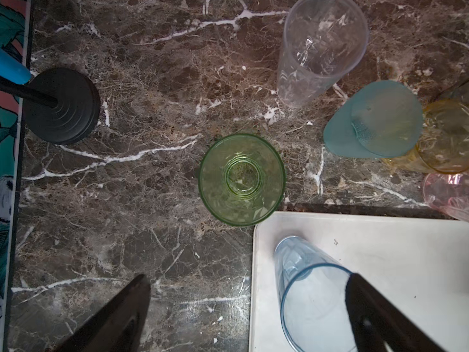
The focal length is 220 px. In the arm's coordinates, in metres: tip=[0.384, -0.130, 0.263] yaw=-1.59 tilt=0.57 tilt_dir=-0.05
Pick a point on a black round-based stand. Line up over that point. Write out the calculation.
Black round-based stand: pixel (61, 105)
Going straight down, the gripper lands at: (244, 213)
Offset right in the image ≈ -0.276 m
Offset up in the image ≈ 0.154 m
Image right, in the arm's axes = (cos(yaw), sin(yaw)) = (cos(-1.59), sin(-1.59)) = (-0.019, -1.000)
Image up, in the arm's axes = (-sin(yaw), cos(yaw)) = (1.000, -0.019)
Move = offset right × image right + offset up × image up = -0.276 × (-0.019, -1.000) + 0.154 × (1.000, -0.019) = (0.159, 0.273) m
Goal = tip + move = (0.384, -0.130) + (0.159, 0.273) = (0.543, 0.143) m
Distance to move = √(0.159² + 0.273²) = 0.316 m
Lined up before the move (within 0.02 m)? 0.316 ≥ 0.02, so no
